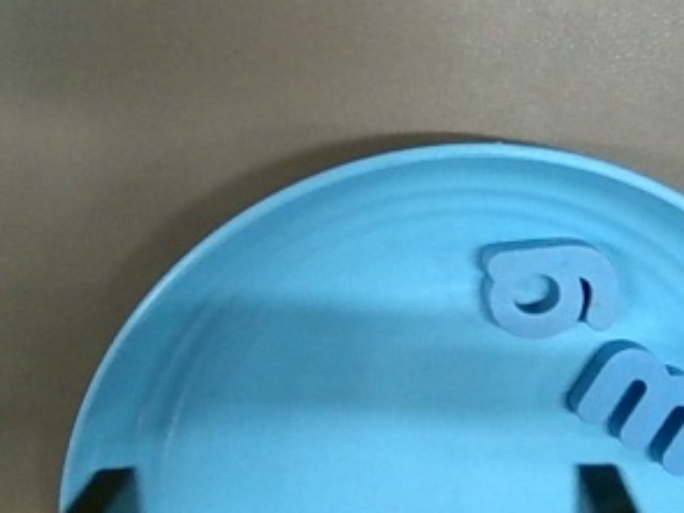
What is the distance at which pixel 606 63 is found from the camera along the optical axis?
0.711 ft

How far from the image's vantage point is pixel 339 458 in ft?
0.789

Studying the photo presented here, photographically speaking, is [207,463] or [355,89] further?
[207,463]

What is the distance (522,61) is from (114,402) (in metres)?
0.128

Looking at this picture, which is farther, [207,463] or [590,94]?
[207,463]

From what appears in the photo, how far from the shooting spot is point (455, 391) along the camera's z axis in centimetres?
23.5

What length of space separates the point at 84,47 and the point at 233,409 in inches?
3.84

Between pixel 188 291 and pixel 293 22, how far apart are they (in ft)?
0.226

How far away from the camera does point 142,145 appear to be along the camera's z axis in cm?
22.5

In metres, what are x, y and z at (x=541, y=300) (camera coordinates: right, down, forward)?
(0.051, 0.011, 0.226)

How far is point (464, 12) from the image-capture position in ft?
0.704

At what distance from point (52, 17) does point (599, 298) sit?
150 millimetres

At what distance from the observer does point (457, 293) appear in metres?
0.228

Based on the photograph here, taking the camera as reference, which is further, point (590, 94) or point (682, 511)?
point (682, 511)

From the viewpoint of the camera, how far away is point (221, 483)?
0.795 ft

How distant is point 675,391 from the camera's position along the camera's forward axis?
22.6cm

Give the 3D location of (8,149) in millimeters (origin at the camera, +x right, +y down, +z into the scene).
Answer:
(-82, -27, 226)

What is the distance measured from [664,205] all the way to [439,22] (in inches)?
2.74

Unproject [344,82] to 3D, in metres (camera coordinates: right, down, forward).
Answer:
(0.001, -0.043, 0.220)

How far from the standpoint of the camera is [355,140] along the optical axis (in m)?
0.223
